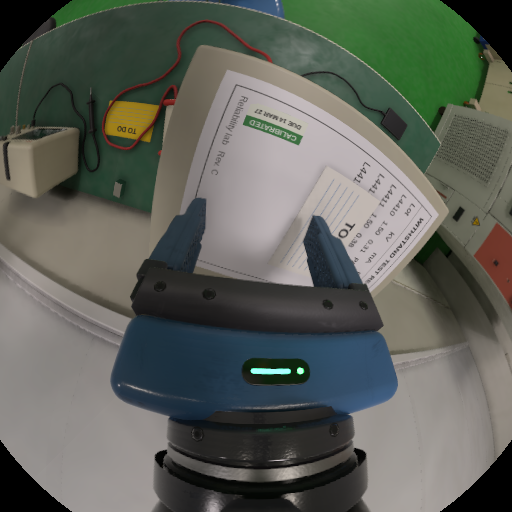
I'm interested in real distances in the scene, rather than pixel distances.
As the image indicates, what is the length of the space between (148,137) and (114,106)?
11.7 cm

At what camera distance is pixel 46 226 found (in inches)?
8.98

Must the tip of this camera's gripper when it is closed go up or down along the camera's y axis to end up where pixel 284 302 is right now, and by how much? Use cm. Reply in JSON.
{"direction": "down", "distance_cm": 4.5}

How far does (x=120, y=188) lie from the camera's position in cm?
32.2

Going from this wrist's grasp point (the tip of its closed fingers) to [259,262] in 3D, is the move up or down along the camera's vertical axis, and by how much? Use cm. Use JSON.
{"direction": "down", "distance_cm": 3.6}

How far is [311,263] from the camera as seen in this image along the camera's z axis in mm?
135

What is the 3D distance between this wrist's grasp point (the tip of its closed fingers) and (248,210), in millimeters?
35

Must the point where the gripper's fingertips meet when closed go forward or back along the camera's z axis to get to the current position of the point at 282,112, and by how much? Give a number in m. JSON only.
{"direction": "back", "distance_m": 0.030}

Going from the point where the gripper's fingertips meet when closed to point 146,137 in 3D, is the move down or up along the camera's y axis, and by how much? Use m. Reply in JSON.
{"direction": "up", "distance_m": 0.201}

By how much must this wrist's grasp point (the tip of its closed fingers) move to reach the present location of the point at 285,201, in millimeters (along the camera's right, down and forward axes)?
(26, -23, 24)

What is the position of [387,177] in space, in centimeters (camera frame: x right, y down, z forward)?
(13.5, -8.0, 15.1)

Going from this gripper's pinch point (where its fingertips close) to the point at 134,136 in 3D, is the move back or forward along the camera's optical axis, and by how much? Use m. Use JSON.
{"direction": "forward", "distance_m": 0.119}

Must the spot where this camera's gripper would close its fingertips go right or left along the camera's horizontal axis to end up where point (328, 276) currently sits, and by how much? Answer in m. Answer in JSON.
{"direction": "right", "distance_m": 0.042}

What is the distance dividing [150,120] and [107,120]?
0.113 meters

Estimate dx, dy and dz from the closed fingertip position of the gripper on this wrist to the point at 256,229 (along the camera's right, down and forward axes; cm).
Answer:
(-0.1, 0.1, 4.4)

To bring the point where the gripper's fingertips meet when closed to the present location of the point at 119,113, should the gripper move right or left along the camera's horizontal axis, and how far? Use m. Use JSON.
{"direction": "left", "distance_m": 0.273}

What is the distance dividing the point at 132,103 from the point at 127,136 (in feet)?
0.231

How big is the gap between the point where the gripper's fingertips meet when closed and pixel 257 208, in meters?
0.033

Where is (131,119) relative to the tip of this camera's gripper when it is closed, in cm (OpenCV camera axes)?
(-24.4, -23.7, 9.5)

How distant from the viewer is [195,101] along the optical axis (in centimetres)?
11.3
